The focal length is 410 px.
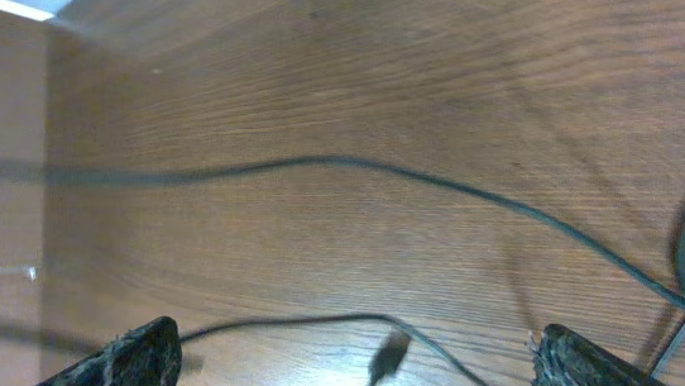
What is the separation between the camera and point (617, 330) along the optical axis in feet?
0.598

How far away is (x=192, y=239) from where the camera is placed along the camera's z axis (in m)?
0.413

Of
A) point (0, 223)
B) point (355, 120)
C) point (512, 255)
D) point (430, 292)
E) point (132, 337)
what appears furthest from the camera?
point (0, 223)

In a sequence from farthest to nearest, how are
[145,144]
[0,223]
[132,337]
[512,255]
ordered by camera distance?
[0,223]
[145,144]
[512,255]
[132,337]

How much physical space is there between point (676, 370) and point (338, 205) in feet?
0.669

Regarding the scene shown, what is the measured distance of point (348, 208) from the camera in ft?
0.941

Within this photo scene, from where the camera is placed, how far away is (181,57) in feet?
1.450

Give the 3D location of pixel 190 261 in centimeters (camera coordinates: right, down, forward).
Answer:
(-15.1, 6.8, 41.6)

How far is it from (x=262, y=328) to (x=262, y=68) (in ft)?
0.714

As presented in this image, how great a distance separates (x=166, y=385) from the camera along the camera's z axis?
0.090 metres

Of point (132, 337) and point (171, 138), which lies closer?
point (132, 337)

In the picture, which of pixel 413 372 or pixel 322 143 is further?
pixel 322 143

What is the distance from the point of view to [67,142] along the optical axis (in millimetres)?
651

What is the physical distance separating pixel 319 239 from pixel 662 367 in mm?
210

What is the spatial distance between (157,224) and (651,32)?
17.99 inches

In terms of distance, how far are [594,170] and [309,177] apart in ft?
0.625

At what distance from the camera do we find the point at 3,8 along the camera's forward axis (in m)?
0.672

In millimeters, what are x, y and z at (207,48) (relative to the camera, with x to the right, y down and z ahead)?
(-132, -142, 410)

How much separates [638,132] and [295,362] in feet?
0.886

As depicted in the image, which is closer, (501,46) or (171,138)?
(501,46)

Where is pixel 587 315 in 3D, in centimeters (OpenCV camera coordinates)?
(11.8, 5.9, 19.0)

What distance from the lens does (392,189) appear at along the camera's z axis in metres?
0.264

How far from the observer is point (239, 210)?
1.203 ft
